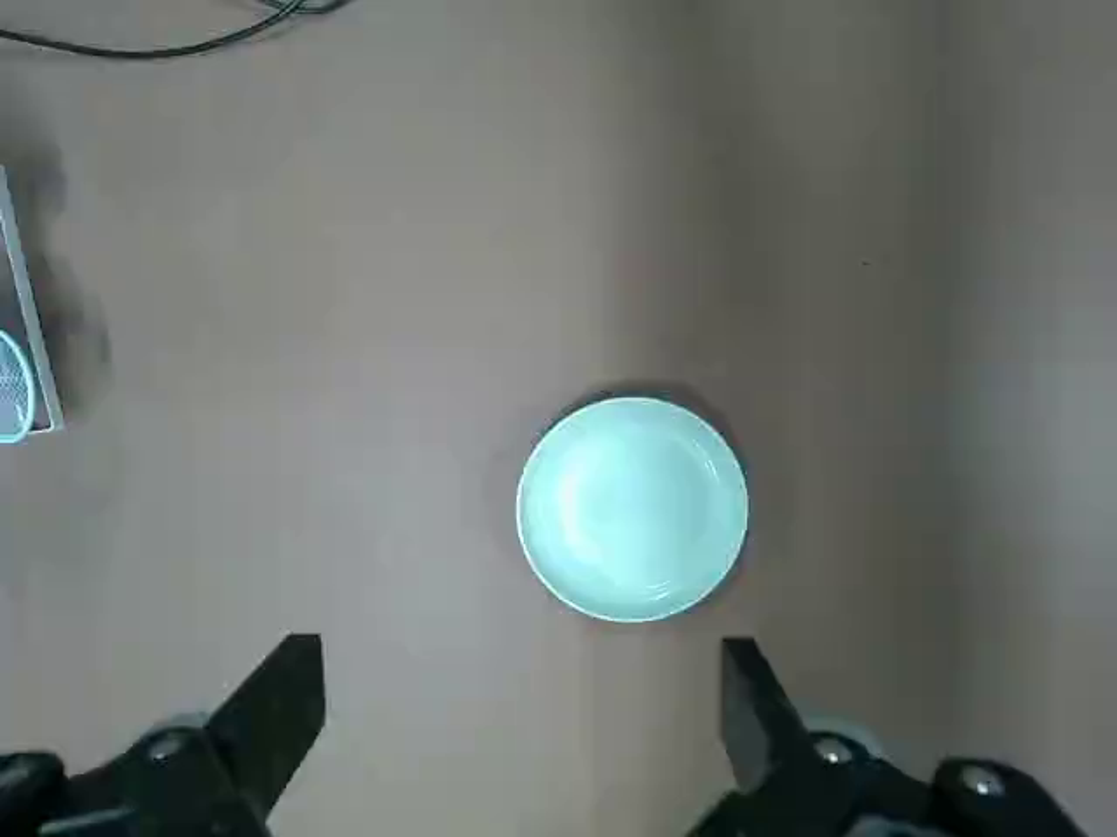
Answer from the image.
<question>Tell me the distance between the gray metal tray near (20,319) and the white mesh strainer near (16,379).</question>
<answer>About 71 mm, straight-line.</answer>
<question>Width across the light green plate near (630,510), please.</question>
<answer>Best guess: 200 mm.</answer>
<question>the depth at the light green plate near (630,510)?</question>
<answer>Its depth is about 605 mm.</answer>
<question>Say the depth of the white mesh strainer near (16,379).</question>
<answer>Its depth is about 535 mm.</answer>
